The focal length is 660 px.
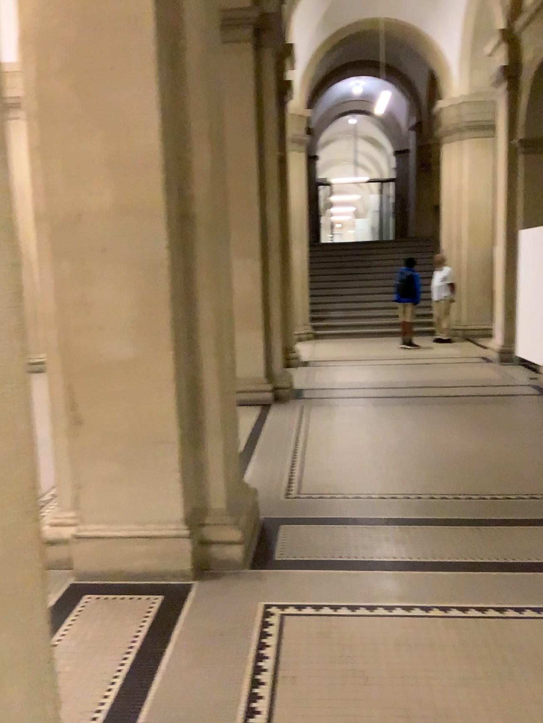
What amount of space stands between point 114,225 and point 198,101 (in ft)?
2.35

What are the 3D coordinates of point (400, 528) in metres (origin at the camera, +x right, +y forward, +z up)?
(0.74, 3.78, -0.97)

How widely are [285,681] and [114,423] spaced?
144 centimetres

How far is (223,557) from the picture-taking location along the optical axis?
3344 mm

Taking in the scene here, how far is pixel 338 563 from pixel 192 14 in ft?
9.07

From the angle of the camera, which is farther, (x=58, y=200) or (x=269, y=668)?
(x=58, y=200)

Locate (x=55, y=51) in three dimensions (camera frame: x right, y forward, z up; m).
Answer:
(-1.00, 3.08, 1.44)

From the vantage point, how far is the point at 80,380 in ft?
10.6

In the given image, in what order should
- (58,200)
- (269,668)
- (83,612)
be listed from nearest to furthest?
(269,668)
(83,612)
(58,200)

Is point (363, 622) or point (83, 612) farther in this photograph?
point (83, 612)

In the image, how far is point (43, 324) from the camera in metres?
3.35

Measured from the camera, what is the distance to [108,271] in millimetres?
3117

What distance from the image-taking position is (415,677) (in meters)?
2.41

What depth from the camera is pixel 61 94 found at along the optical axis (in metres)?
3.09

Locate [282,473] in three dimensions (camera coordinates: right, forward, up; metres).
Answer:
(0.08, 4.82, -0.82)

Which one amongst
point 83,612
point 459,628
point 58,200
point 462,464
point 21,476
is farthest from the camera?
point 462,464

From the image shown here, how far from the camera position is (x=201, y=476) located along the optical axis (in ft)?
11.2

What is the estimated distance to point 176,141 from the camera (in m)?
3.12

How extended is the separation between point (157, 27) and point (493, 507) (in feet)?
10.6

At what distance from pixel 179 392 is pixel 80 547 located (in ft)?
3.06

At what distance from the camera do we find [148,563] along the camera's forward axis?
328 centimetres

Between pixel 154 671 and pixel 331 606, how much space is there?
846mm

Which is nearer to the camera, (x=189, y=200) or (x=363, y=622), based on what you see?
(x=363, y=622)
